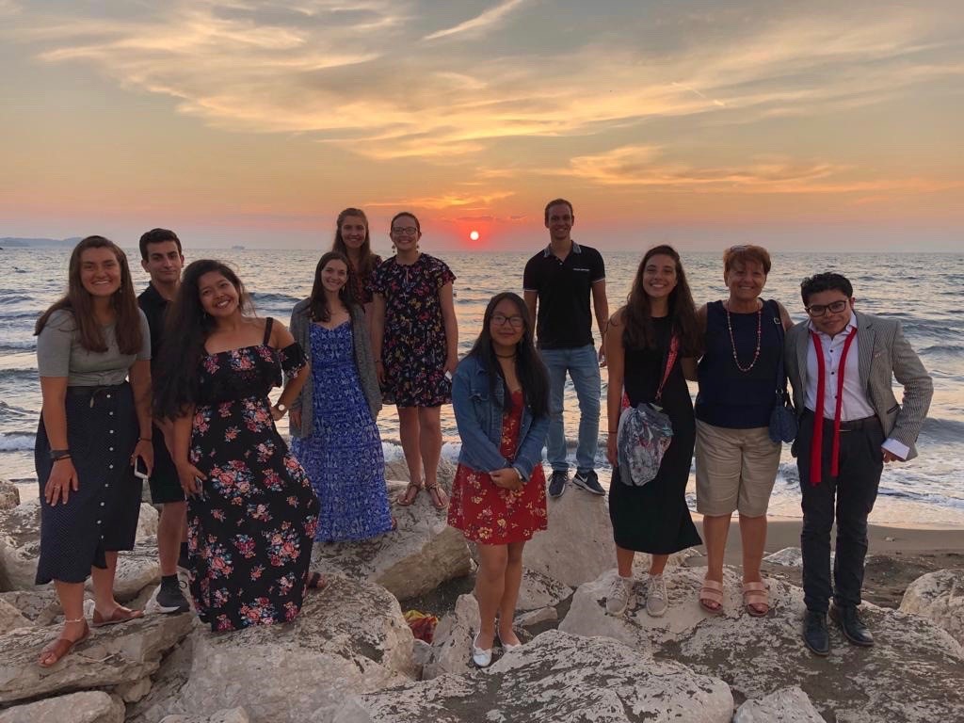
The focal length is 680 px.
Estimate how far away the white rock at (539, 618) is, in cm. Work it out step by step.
Edges: (515, 621), (558, 614)
Actual size ≈ 34.5 cm
Size in pixels = √((558 − 515)² + (621 − 614)²) = 44 px
Distance = focal length × actual size ÷ size in pixels = 680 × 34.5 ÷ 44 = 533.2 cm
